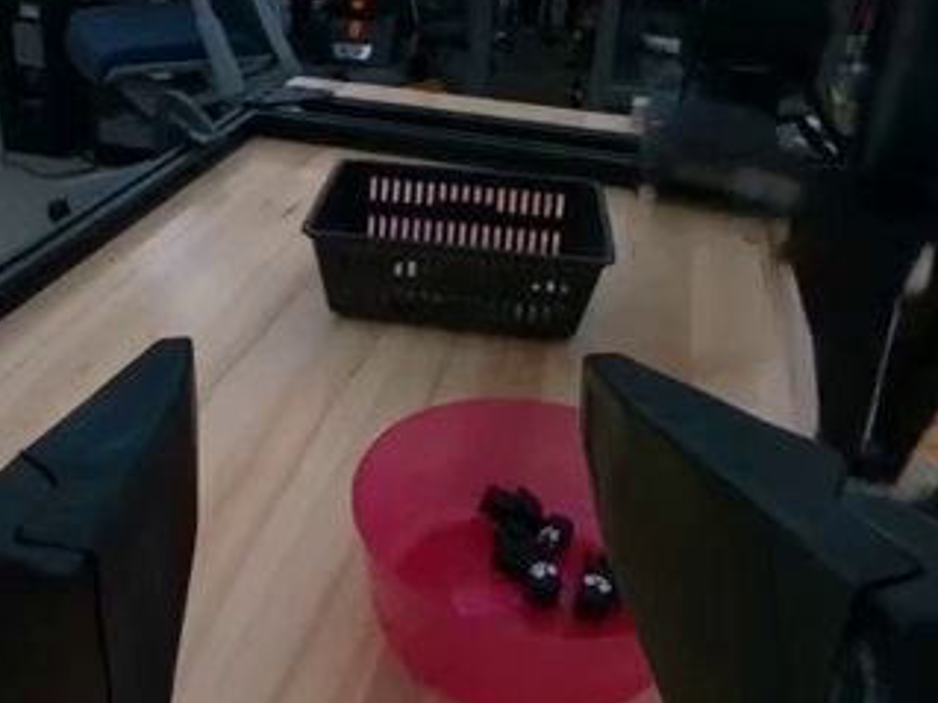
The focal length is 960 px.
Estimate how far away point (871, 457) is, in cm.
29.5
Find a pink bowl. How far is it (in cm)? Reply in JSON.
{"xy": [533, 666], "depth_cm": 26.9}
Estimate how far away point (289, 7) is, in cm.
274.3
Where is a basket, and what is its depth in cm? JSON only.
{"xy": [507, 272], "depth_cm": 48.4}
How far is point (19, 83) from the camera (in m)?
2.94
